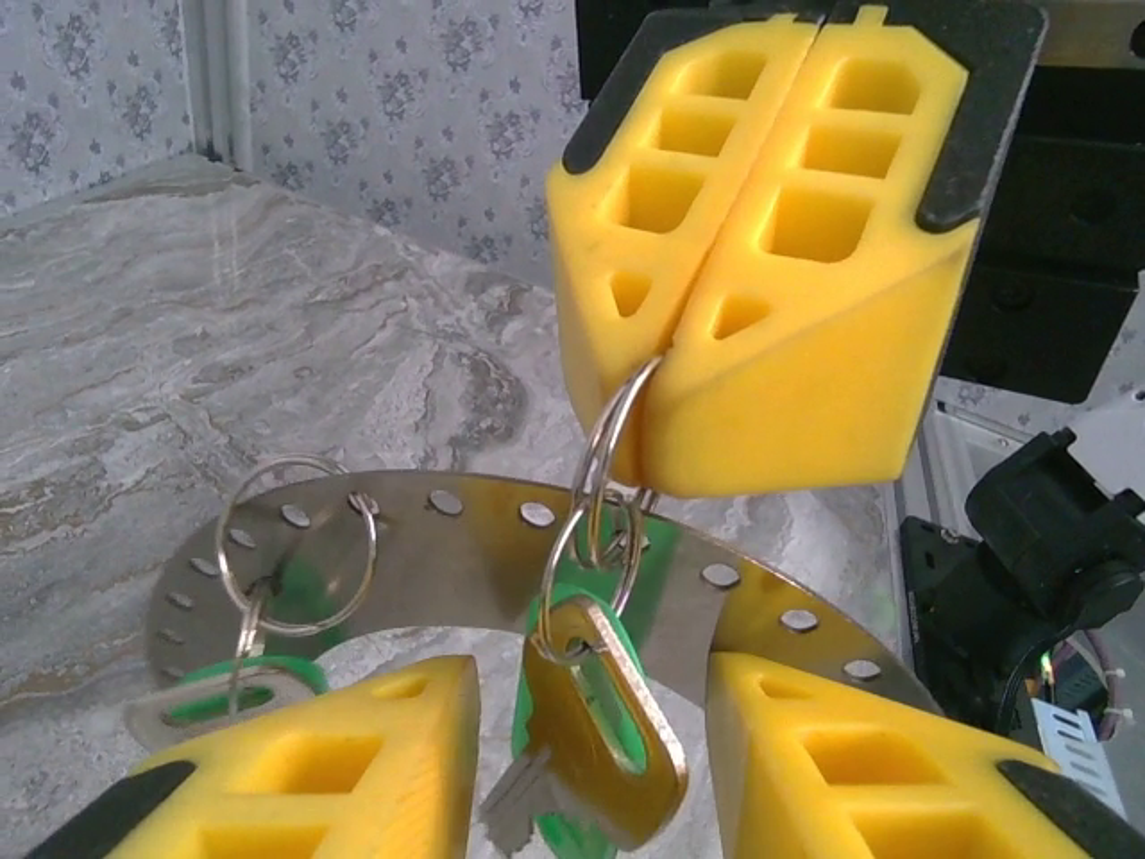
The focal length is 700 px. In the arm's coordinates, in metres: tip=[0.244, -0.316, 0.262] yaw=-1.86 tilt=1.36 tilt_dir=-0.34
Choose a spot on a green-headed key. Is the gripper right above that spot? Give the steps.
Green-headed key: at (600, 718)
Spot straight below the gripper: (591, 694)
Gap right in the picture ≈ 0.000 m
Gap up in the picture ≈ -0.007 m
Picture right, in the arm's axes = (cos(yaw), sin(yaw)) = (cos(-1.86), sin(-1.86)) = (-0.285, -0.958)
Picture up, in the arm's axes = (-sin(yaw), cos(yaw)) = (0.958, -0.285)
Move = gap right × picture right + gap up × picture up = 0.000 × (-0.285, -0.958) + (-0.007) × (0.958, -0.285) = (-0.007, 0.002) m
Goal = tip + move = (0.244, -0.316) + (-0.007, 0.002) = (0.237, -0.314) m
Distance to move = √((-0.007)² + 0.002²) = 0.007 m
Lined up (within 0.02 m)? 0.007 < 0.02, so yes
